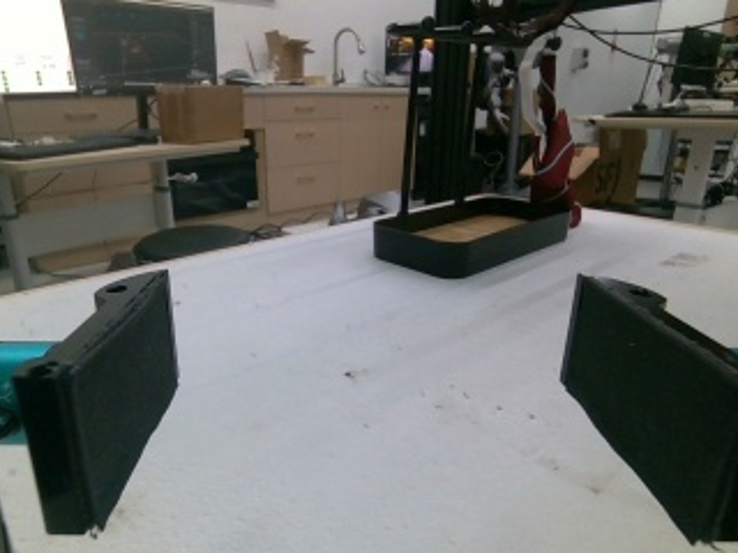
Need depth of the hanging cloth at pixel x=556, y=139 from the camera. 0.505 meters
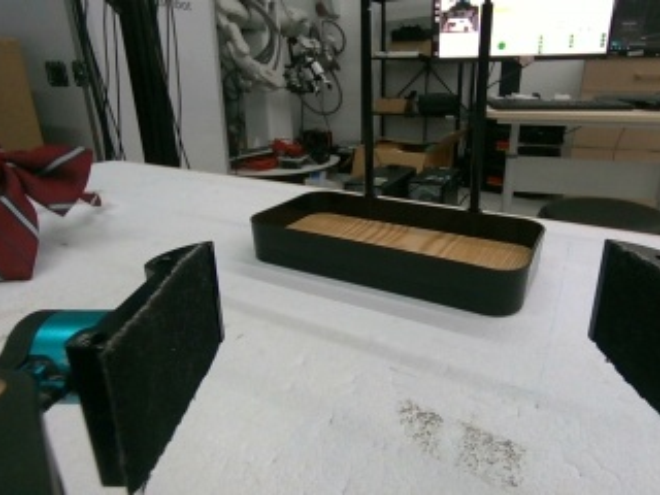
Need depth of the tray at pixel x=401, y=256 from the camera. 0.269 meters
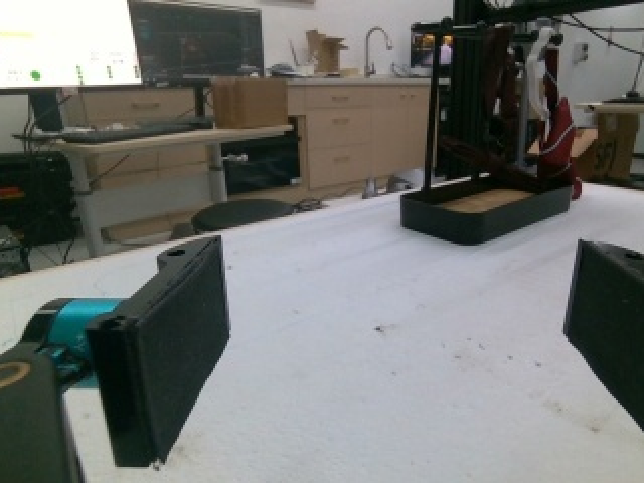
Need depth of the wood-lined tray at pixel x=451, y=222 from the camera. 0.389 meters
